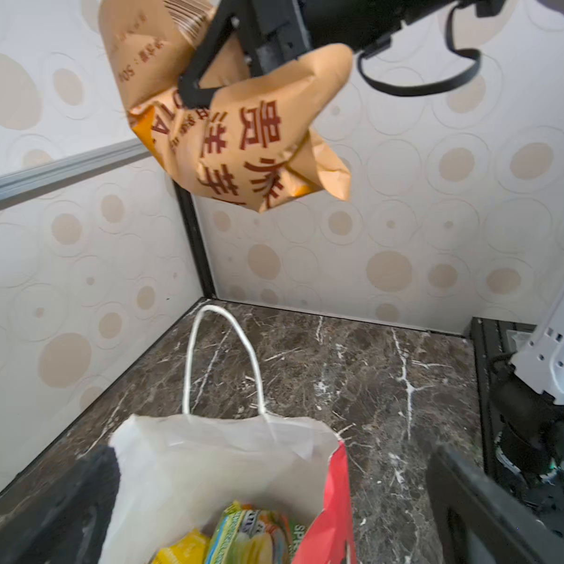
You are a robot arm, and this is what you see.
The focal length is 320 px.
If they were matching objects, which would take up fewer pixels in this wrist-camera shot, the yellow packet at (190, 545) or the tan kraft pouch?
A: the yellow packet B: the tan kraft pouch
A

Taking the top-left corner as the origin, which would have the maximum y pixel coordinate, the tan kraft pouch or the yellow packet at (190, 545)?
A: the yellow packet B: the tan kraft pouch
A

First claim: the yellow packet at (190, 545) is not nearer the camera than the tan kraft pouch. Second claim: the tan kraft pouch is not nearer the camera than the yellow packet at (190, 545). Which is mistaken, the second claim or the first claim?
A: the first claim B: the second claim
B

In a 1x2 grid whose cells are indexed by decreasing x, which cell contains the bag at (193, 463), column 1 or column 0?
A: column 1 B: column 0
A

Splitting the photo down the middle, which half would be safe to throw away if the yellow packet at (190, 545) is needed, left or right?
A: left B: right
B

